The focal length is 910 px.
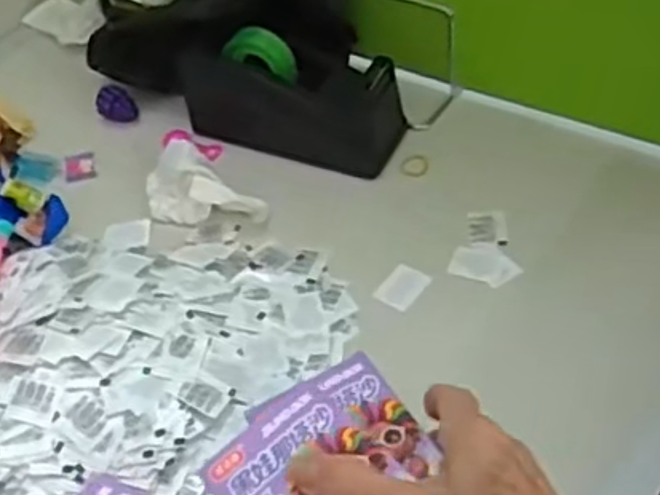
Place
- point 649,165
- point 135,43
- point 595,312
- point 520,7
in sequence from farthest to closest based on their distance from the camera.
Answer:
point 520,7, point 135,43, point 649,165, point 595,312

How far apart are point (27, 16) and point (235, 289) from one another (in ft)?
1.247

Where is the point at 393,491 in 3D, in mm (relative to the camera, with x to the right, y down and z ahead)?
(25, 94, 354)

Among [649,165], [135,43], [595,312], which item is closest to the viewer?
[595,312]

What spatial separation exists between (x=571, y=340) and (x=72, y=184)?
0.358 m

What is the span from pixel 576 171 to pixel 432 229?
4.28 inches

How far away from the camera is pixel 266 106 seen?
635mm

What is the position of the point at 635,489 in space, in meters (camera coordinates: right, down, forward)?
(0.152, 0.120, 0.456)

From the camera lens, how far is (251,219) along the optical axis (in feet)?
1.999

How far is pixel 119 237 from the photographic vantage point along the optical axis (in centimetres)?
60.8

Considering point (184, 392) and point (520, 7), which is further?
point (520, 7)

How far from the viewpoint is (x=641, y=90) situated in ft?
2.380

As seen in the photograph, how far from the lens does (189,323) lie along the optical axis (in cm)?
53.0

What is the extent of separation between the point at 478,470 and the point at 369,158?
313 mm

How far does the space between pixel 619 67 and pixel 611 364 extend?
0.322 metres

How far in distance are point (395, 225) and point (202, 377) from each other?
6.68 inches

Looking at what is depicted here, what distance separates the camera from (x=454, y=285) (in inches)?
22.02

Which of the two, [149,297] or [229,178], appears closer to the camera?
[149,297]

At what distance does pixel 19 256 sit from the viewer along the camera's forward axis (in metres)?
0.581

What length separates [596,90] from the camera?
75.6 centimetres

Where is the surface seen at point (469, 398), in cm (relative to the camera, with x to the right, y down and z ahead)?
(6.3, 6.9, 41.7)

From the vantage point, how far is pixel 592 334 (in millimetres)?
526

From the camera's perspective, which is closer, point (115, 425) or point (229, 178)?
point (115, 425)
